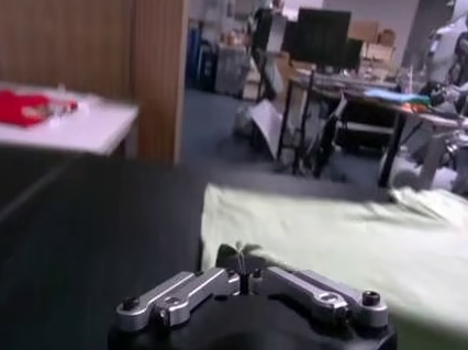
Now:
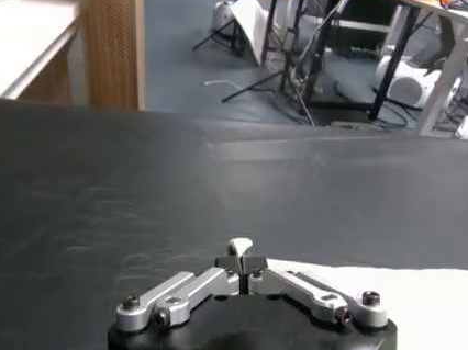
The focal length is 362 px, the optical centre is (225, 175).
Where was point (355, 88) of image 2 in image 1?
[363, 180]
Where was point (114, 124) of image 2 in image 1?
[167, 168]
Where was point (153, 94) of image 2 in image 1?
hidden
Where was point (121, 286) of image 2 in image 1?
[174, 222]
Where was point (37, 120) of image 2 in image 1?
[127, 164]
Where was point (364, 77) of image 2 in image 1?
[371, 171]
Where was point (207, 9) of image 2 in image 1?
[230, 113]
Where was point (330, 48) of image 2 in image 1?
[339, 146]
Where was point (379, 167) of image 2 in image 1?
[315, 194]
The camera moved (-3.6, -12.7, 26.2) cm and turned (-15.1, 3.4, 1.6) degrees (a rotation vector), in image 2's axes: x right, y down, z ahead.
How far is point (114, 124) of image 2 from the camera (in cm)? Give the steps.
Match in image 1: (167, 168)
Lens distortion: small
Without the rotation = (167, 168) rotated by (15.1, -3.4, -1.6) degrees = (140, 71)
Parallax in y = 71 - 124 = -53 px
Pixels from centre = 71 - 175 = -104 px
Depth = (focal length * move down - pixels from centre * move ahead) / parallax = (362 * (-12.7) - (-104) * 26.2) / (-53) = (-4597.4 - (-2724.8)) / (-53) = -1872.6 / (-53) = 35.3 cm
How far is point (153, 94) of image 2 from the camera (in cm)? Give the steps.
Match in image 1: hidden, so can't triangulate
Depth: about 227.4 cm
